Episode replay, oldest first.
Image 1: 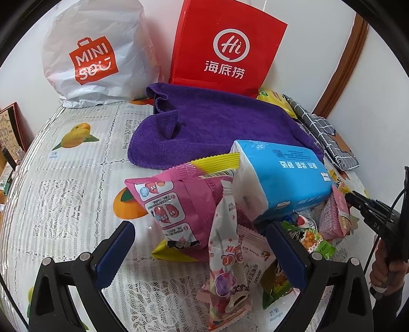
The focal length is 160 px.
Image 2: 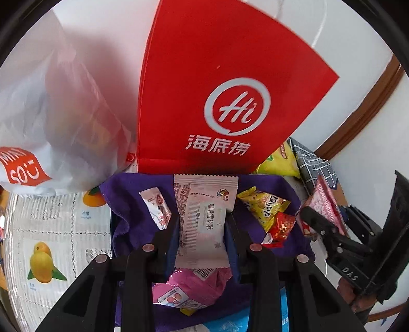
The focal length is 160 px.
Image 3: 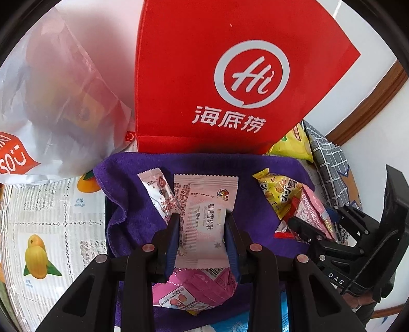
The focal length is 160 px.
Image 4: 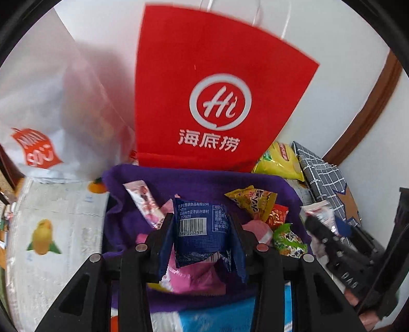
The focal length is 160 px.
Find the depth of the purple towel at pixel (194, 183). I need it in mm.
274 mm

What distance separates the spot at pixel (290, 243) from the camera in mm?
192 mm

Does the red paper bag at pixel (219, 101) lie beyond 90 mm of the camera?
yes

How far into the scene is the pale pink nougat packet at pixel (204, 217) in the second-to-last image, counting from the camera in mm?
103 mm

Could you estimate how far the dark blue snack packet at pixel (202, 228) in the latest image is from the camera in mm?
99 mm

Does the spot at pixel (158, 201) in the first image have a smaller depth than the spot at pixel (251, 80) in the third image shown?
yes

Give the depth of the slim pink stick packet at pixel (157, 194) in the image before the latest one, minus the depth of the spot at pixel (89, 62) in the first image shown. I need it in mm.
-26 mm

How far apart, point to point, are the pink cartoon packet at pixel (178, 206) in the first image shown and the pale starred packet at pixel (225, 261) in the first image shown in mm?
48 mm

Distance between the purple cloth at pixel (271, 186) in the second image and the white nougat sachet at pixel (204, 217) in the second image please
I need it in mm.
251 mm

